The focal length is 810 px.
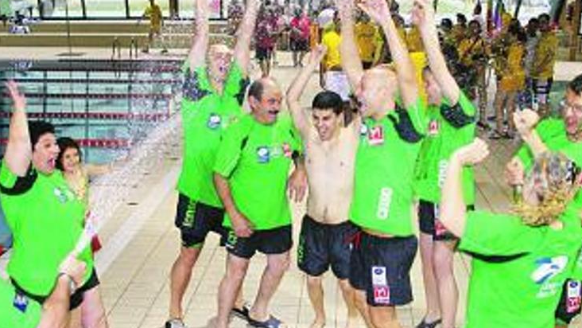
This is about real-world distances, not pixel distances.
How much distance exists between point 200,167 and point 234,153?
13.8 inches

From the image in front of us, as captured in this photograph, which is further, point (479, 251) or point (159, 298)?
point (159, 298)

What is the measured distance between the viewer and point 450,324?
4097 mm

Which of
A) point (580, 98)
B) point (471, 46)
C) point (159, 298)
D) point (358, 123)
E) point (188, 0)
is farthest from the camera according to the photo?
point (188, 0)

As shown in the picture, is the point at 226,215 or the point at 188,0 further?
the point at 188,0

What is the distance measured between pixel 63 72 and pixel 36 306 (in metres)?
14.2

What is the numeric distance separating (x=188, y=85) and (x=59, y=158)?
0.86 meters

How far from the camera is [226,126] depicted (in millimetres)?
4206

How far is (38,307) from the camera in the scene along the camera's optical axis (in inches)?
84.0

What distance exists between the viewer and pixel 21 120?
9.25ft

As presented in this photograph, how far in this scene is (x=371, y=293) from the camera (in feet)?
11.4

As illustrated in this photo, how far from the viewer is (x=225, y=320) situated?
411cm

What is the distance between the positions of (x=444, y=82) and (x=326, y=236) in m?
0.99

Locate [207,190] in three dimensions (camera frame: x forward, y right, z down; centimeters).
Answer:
(418, -43, 14)

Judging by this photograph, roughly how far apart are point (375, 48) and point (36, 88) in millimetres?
6156

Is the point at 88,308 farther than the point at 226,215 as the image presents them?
No

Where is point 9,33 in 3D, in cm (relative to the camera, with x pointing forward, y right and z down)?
(2106, -737, -341)

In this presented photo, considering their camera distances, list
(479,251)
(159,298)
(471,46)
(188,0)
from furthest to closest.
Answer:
(188,0), (471,46), (159,298), (479,251)

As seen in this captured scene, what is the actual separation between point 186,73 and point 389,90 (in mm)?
1257

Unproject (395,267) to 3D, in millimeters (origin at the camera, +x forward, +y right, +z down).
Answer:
(3460, 446, 439)

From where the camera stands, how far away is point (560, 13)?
2137 cm

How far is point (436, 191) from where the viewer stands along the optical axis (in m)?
4.10

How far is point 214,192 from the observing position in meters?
4.19
